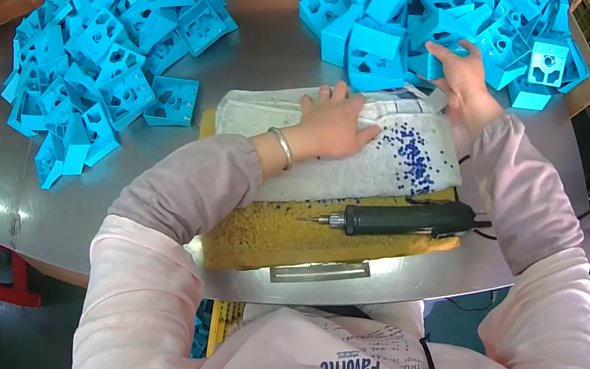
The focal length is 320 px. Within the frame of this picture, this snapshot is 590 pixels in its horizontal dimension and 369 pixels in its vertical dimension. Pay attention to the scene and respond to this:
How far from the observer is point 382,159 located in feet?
1.454

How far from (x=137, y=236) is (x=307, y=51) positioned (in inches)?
19.86

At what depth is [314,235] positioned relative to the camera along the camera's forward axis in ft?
1.486

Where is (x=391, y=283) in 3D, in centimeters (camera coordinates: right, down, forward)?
(13.8, 14.8, 44.0)

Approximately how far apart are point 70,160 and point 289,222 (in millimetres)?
411

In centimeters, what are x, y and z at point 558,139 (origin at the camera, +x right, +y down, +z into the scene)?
(51.2, -7.1, 46.6)

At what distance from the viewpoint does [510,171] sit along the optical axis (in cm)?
28.9

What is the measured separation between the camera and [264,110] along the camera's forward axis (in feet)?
1.547

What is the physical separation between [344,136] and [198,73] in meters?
0.327

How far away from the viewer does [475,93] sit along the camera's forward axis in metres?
0.338

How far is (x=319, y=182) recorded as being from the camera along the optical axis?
0.450 meters

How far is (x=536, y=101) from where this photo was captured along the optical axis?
1.511 ft

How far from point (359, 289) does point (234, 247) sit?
0.615ft

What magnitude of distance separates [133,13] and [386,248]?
0.641 m

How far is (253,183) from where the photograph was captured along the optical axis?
1.144 ft

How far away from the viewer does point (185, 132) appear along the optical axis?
20.77 inches

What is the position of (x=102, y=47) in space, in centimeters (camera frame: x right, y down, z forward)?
(-37.2, -24.0, 48.1)
